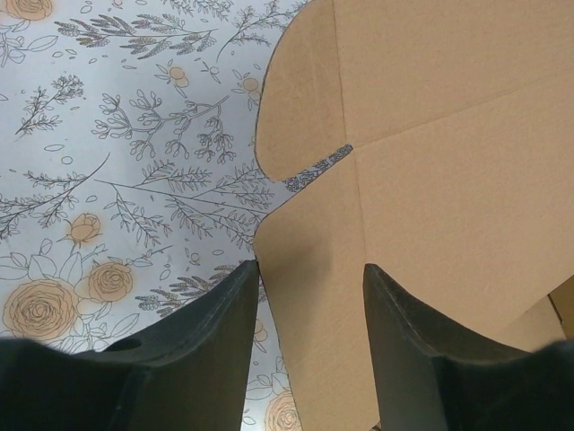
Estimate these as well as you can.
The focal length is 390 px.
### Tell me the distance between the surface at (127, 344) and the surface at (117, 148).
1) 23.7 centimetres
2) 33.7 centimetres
1

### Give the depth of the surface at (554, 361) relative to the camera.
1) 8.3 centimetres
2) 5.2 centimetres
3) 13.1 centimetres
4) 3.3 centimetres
4

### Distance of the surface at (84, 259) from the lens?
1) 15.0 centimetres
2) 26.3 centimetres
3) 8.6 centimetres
2

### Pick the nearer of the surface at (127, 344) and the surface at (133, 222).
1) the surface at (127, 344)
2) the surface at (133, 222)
1

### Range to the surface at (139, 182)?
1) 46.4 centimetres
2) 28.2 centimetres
2

